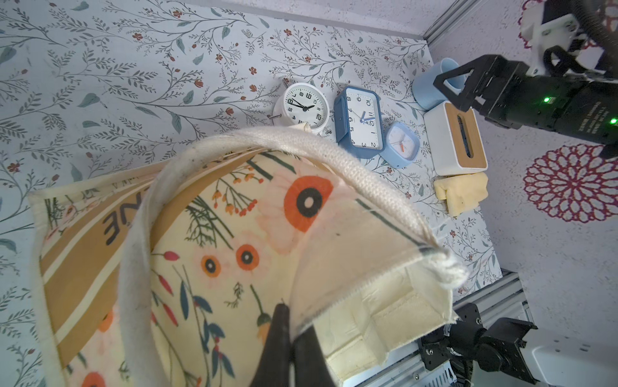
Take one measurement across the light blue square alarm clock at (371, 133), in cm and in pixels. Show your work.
True size ≈ 22.3 cm
Opposite edges: (337, 97), (403, 167)
Size in pixels = √((403 - 337)² + (167 - 97)²) = 96 px
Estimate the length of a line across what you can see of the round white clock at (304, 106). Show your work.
True size ≈ 10.3 cm
Opposite edges: (277, 100), (328, 112)
Size in pixels = √((328 - 277)² + (112 - 100)²) = 52 px
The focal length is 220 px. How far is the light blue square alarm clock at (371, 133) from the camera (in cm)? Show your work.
Depth = focal length · true size / size in pixels = 220 · 22.3 / 96 = 51.1 cm
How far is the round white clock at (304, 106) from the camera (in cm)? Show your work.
Depth = focal length · true size / size in pixels = 220 · 10.3 / 52 = 43.6 cm
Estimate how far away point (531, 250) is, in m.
0.587
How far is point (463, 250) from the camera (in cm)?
56.1
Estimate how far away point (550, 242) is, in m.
0.554
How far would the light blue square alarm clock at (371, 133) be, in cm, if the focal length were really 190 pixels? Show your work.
Depth = focal length · true size / size in pixels = 190 · 22.3 / 96 = 44.1 cm
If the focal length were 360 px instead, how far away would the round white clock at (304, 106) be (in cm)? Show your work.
Depth = focal length · true size / size in pixels = 360 · 10.3 / 52 = 71.3 cm
